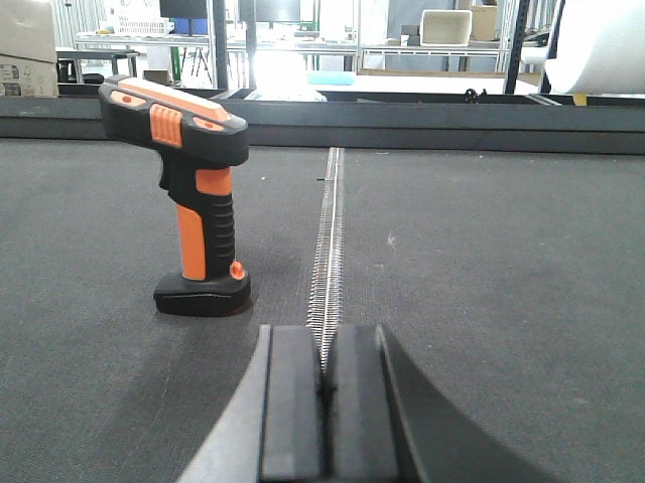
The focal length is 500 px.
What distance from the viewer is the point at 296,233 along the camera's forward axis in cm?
58.4

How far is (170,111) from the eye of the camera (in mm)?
357

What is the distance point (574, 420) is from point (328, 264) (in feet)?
0.857

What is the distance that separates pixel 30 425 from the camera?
307mm

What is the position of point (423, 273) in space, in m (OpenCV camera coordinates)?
(0.100, 0.048, 0.496)

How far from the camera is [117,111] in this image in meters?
0.349

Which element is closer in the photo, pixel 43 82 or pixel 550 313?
pixel 550 313

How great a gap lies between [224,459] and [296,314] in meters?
0.353

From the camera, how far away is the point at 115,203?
2.166 feet

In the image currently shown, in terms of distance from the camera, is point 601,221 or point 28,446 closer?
point 28,446

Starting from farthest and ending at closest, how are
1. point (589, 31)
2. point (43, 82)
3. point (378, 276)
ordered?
point (589, 31)
point (43, 82)
point (378, 276)

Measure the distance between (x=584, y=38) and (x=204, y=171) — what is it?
1.368 meters

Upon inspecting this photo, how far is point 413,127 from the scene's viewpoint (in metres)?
0.946

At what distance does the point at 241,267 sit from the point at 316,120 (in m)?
0.574

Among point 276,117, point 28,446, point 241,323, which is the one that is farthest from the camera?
point 276,117

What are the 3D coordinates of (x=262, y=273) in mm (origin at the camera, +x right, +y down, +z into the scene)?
(-59, 48, 492)

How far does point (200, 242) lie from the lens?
0.411m

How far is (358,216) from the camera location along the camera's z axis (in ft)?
2.084

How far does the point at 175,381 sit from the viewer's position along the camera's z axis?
1.130 ft

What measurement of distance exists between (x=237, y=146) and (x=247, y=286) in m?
0.130

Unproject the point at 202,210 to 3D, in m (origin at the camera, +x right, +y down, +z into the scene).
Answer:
(-0.096, -0.011, 0.398)

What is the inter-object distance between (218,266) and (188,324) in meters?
0.053

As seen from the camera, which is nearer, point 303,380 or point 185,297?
point 303,380
